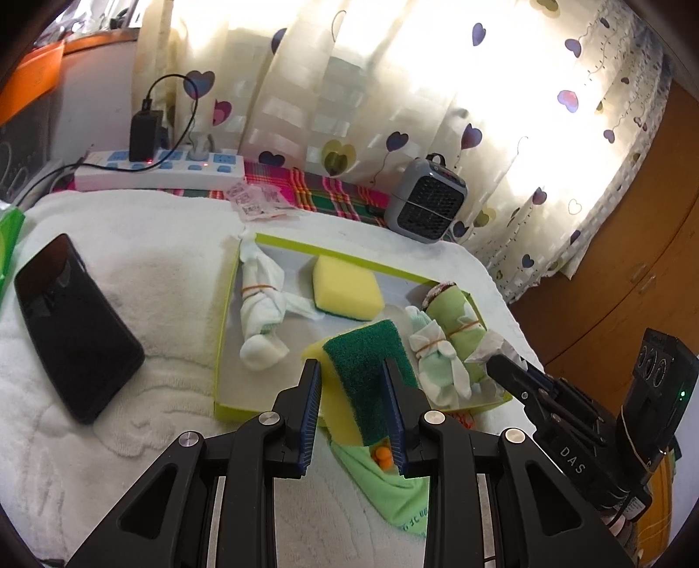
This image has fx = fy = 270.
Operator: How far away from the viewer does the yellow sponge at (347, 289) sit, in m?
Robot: 0.228 m
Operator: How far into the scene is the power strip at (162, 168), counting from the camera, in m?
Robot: 0.251 m
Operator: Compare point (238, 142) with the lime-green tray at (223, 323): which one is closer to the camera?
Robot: the lime-green tray at (223, 323)
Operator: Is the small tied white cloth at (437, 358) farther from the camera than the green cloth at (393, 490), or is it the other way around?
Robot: the small tied white cloth
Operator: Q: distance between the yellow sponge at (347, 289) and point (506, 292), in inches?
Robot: 35.0 in
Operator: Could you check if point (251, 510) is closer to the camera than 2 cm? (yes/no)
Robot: no
